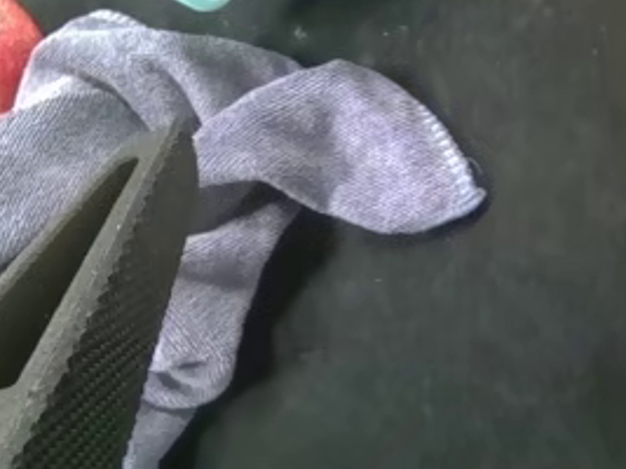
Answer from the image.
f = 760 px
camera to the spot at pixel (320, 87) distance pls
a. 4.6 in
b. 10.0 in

b

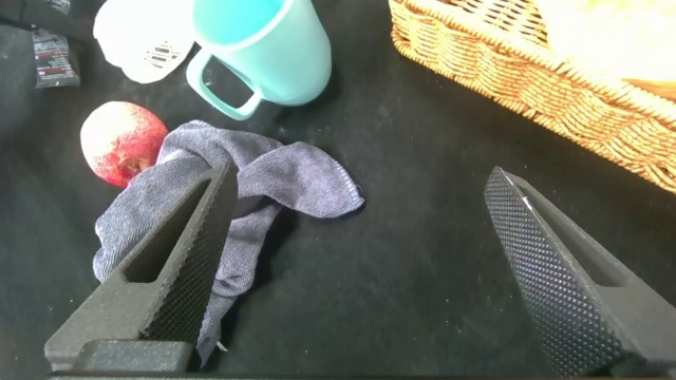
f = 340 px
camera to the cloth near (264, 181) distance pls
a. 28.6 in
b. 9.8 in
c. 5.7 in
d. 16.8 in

b

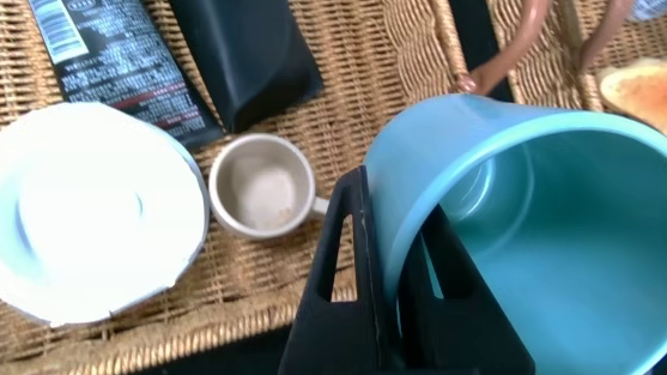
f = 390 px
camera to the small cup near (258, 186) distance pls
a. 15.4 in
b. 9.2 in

b

